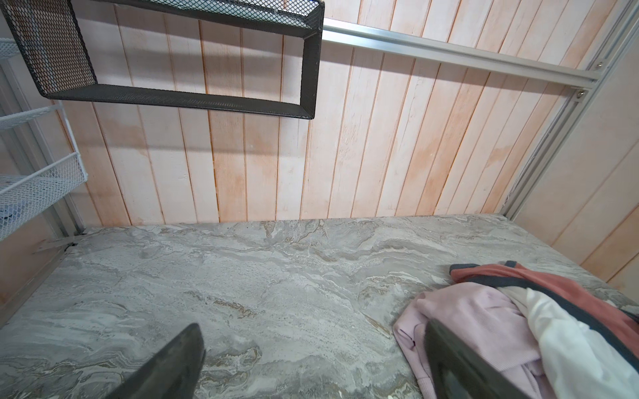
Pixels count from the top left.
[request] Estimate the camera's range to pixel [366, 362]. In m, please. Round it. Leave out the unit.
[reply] 0.31
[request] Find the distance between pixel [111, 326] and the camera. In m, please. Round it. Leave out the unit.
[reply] 0.31
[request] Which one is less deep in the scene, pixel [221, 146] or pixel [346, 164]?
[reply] pixel [221, 146]
